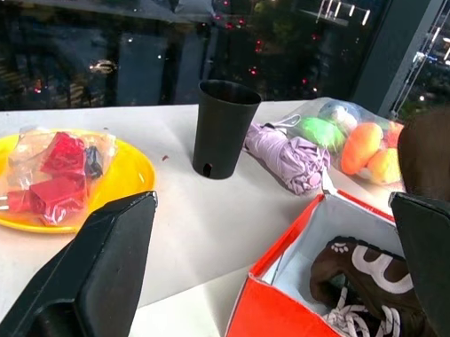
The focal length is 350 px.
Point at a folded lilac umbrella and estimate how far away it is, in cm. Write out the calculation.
Position in the image: (290, 156)
Opposite edges: (276, 175), (295, 136)
Size in the image = sqrt((295 - 276)^2 + (175 - 136)^2) = 43 px
Physical size ≈ 5.9 cm
Depth = focal length * physical size / size in the image = 350 * 5.9 / 43 = 48.0 cm
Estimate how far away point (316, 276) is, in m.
0.281
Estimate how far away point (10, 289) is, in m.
0.264
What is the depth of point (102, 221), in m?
0.076
